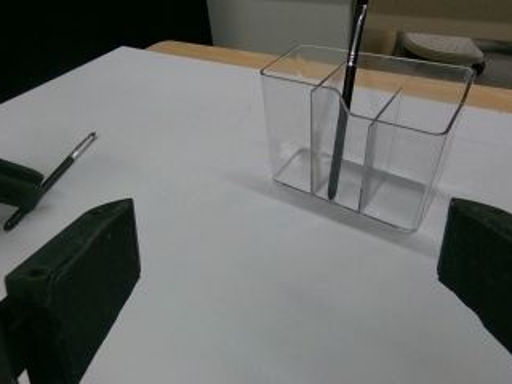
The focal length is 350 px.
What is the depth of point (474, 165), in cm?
29.6
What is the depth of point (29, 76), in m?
1.136
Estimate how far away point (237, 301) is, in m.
0.227
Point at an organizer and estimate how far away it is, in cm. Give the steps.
Location: (408, 95)
Opposite edges: (263, 89), (444, 152)
Span in pixels = sqrt((444 - 263)^2 + (152 - 89)^2) = 192 px
Actual span ≈ 12.5 cm
Distance = focal length * actual span / span in pixels = 350 * 12.5 / 192 = 22.8 cm
